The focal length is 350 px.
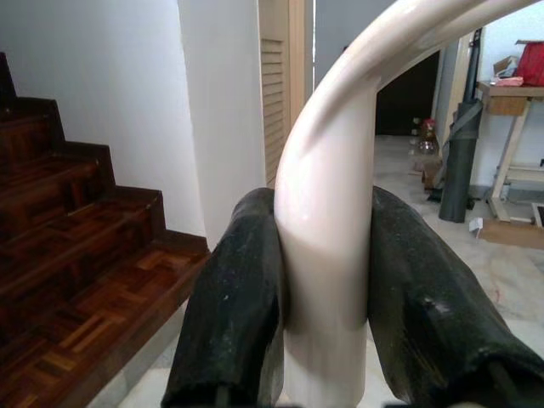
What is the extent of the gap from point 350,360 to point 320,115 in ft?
0.187

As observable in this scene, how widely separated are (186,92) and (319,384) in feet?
3.361

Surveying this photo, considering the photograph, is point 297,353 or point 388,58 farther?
point 297,353

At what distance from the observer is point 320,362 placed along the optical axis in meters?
0.079

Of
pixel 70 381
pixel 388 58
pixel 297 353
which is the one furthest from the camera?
pixel 70 381

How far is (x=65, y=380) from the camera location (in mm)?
780

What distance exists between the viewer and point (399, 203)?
0.259 ft

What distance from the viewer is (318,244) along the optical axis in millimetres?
68

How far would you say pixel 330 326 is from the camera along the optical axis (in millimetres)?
75

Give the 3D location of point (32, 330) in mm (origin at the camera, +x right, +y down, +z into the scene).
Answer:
(-617, 337, 879)

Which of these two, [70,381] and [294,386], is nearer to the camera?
[294,386]

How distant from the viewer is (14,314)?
2.767ft

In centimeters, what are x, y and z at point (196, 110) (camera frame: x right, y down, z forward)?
(-23.6, -27.1, 105.9)

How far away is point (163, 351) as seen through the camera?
40.56 inches

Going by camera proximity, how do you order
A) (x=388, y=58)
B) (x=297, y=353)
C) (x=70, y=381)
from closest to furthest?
(x=388, y=58) < (x=297, y=353) < (x=70, y=381)

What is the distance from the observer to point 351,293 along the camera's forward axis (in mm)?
73

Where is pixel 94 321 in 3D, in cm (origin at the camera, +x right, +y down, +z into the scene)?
(-47.3, 32.5, 90.6)

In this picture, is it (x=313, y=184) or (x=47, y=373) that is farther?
(x=47, y=373)

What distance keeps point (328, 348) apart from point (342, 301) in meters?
0.013

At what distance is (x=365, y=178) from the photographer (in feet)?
0.224

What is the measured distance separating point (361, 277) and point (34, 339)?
105.4 cm
